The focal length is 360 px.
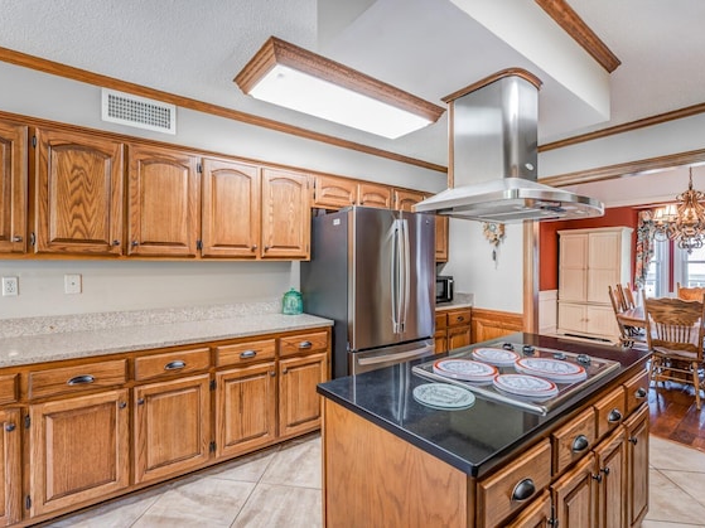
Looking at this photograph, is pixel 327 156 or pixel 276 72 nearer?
pixel 276 72

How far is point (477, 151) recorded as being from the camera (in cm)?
181

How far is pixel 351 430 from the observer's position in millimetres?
1247

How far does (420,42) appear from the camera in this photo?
4.83ft

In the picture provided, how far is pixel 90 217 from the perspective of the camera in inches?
83.4

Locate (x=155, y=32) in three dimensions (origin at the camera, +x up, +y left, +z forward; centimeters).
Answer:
(116, 99, 181)

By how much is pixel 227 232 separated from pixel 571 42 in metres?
2.33

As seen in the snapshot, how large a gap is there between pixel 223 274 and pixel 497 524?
2.48 metres

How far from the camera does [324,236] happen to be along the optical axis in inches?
118

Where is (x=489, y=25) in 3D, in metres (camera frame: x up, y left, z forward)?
(0.91, -0.52, 1.39)

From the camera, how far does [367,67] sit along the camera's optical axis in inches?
65.4

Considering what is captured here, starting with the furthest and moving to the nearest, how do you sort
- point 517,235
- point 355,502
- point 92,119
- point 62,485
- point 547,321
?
point 547,321
point 517,235
point 92,119
point 62,485
point 355,502

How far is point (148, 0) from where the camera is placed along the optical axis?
1.59 m

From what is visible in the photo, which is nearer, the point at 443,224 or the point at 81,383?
the point at 81,383

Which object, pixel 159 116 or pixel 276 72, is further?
pixel 159 116

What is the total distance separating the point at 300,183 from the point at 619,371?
7.88ft

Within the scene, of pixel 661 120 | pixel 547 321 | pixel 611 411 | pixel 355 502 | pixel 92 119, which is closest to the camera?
pixel 355 502

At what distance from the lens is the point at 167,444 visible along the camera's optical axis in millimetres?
2129

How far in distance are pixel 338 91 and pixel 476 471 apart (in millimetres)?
2042

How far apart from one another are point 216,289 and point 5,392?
4.50 ft

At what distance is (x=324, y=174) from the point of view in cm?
318

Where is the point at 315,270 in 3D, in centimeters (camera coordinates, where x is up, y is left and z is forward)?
(-5, 31, 308)

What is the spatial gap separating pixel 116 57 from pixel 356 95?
136cm
